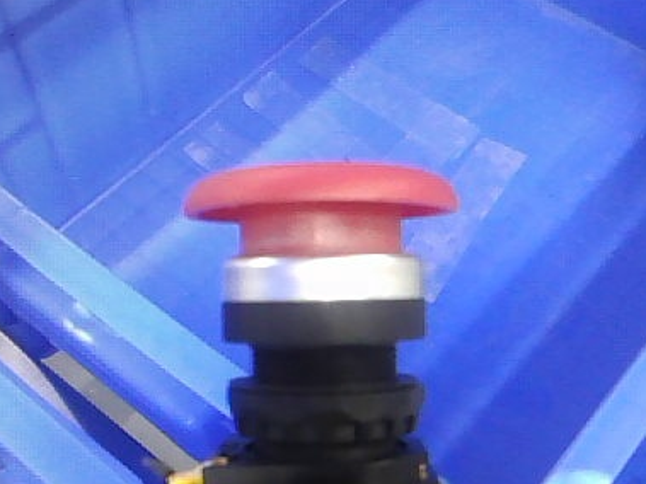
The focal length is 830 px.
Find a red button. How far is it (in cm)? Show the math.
Position in the image: (323, 195)
Endpoints: (184, 208), (455, 208)
Size in pixels = 455 − 184 = 271 px
Real size ≈ 3.7 cm
Depth = focal length × real size / size in pixels = 830 × 3.7 / 271 = 11.3 cm
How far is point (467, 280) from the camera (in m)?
0.473
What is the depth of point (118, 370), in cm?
30.4
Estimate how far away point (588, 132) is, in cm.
52.3
